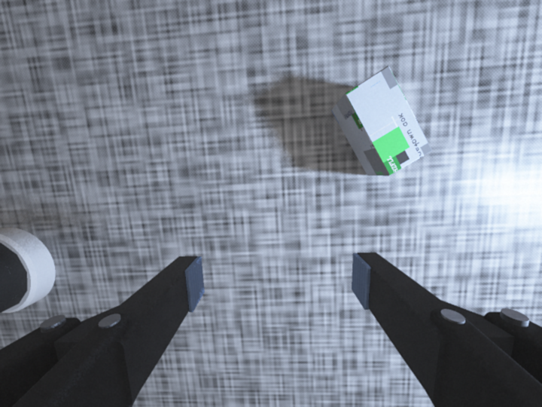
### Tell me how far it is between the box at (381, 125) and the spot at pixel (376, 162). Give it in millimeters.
About 27 millimeters apart.

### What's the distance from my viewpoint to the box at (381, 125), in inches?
Depth: 5.8 inches.

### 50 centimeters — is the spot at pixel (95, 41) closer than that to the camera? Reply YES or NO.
YES

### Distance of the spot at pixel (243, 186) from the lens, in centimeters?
The depth is 20.1 centimeters.

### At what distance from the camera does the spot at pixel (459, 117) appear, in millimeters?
Maybe 181 millimeters.

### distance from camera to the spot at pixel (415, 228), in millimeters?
Its depth is about 198 millimeters.

